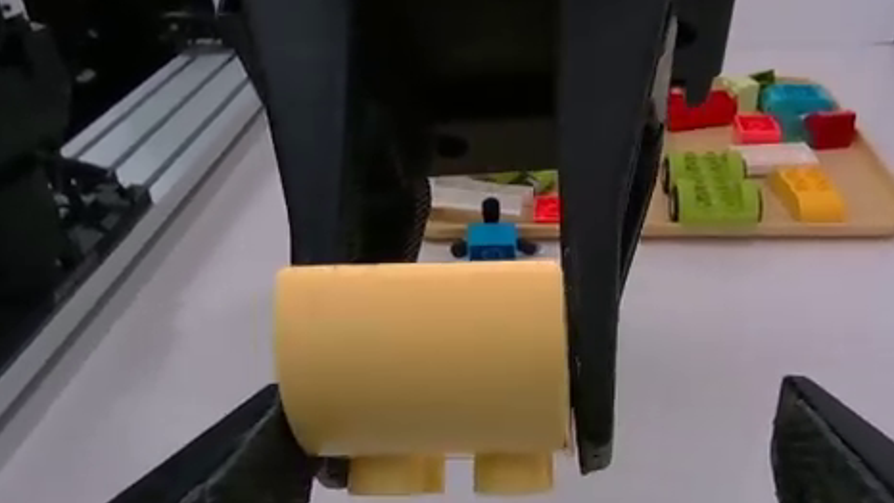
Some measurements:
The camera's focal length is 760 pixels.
Question: What width must the gripper clear to close on the pale yellow block at (x=403, y=358) in inches?
Answer: Best guess: 0.8 inches.

Question: What is the longest dimension of the pale yellow block at (x=403, y=358) in inches?
Answer: Looks like 1.2 inches.

Question: What's the z-distance of the pale yellow block at (x=403, y=358) from the camera in inches?
Answer: Depth: 3.1 inches.

